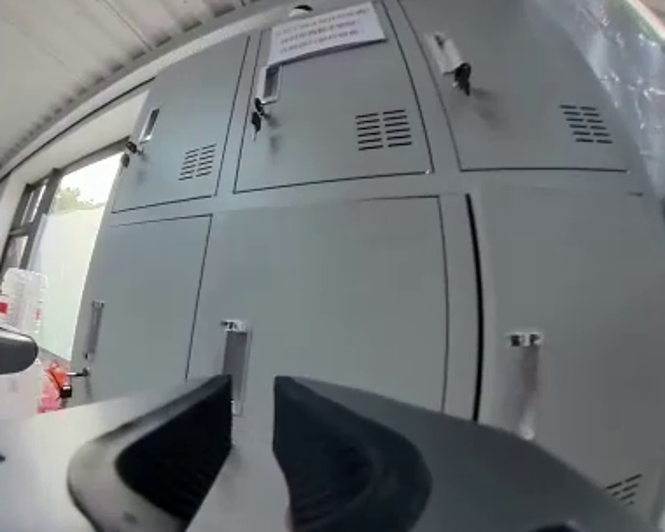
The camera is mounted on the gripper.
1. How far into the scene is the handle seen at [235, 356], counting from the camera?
around 28.1 cm
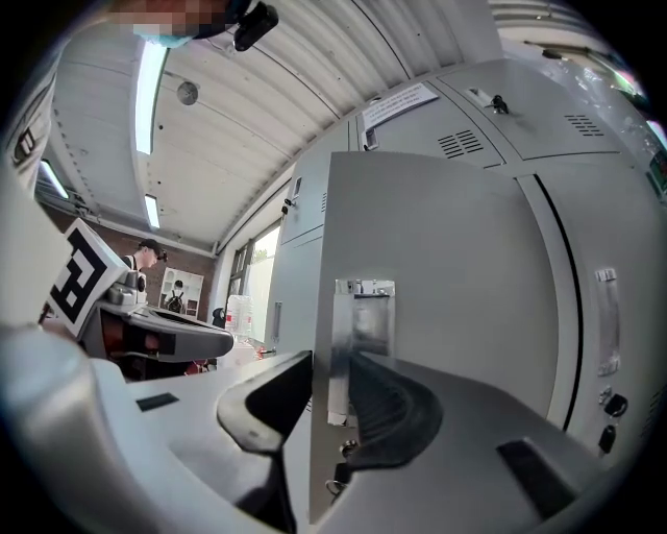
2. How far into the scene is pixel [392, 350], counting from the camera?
around 10.0 cm
